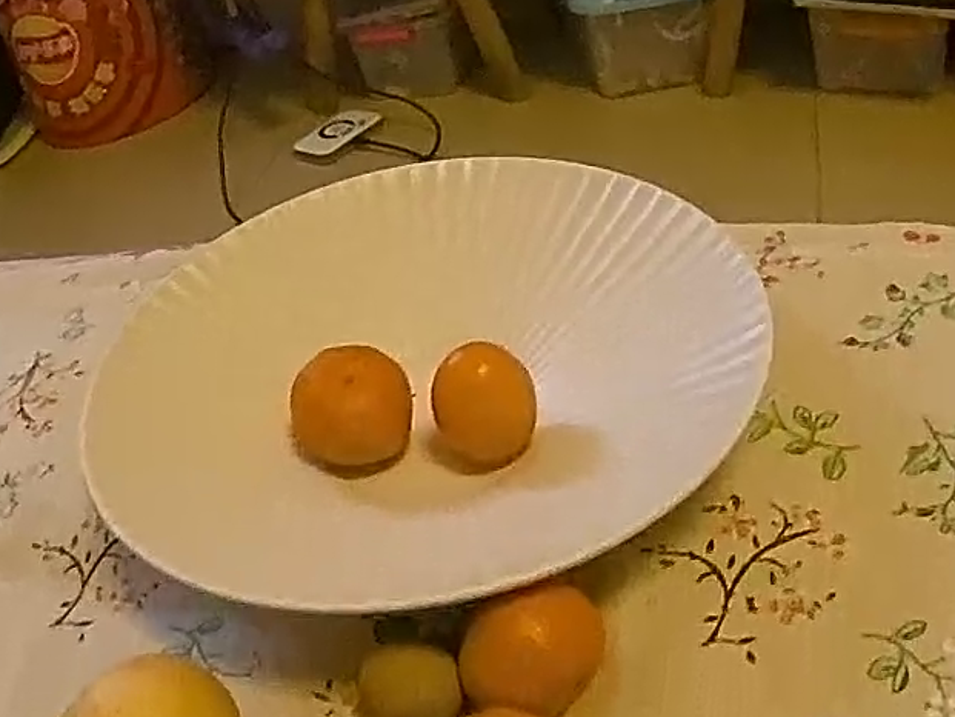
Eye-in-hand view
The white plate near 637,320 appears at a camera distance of 36.0 cm.
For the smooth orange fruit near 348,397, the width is 3.7 cm.
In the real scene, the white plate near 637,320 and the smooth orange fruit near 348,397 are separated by 9.6 cm, point to point.
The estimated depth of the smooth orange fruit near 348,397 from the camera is 34.3 cm.
